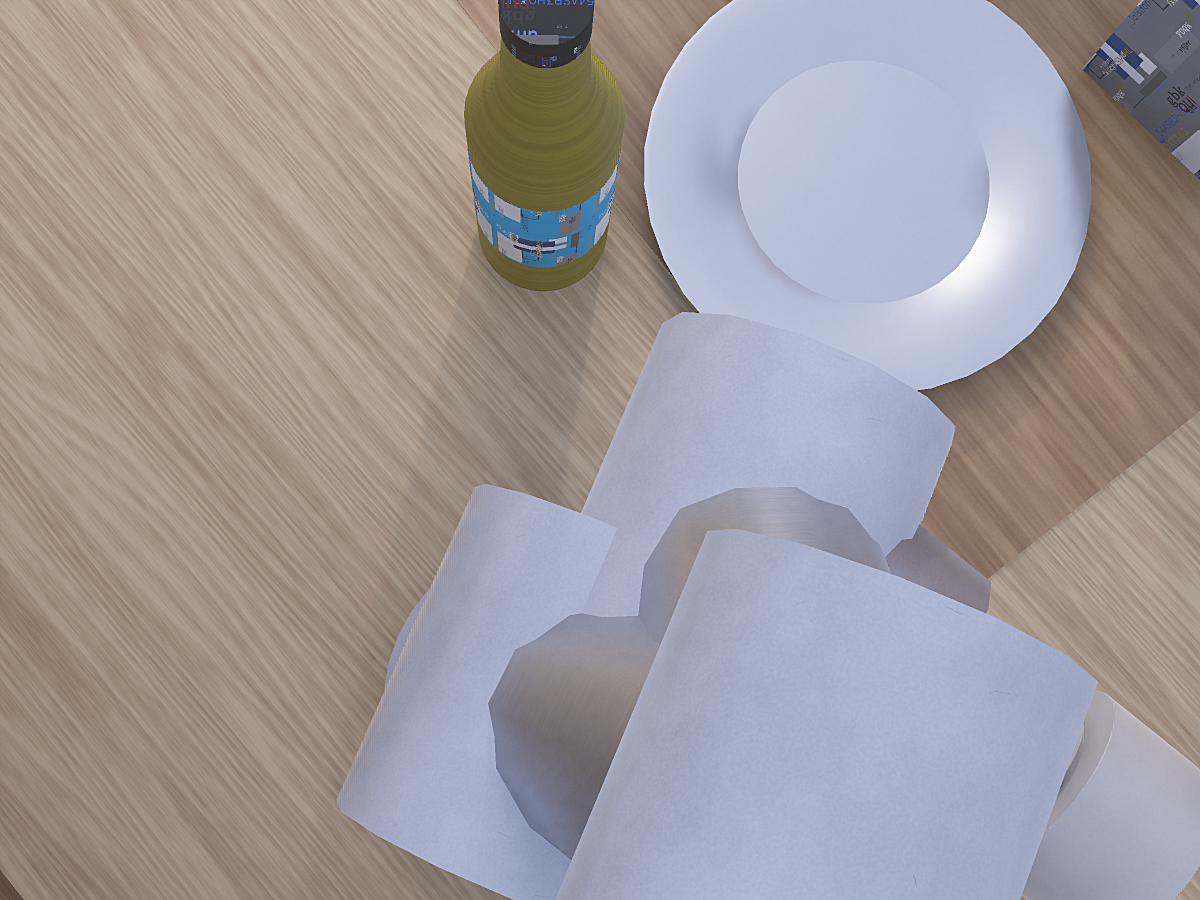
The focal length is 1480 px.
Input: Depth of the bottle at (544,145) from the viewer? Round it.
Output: about 21 in
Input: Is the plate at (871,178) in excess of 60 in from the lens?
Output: no
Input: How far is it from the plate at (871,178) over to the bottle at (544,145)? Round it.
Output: about 9 in
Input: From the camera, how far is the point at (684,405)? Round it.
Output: about 18 in
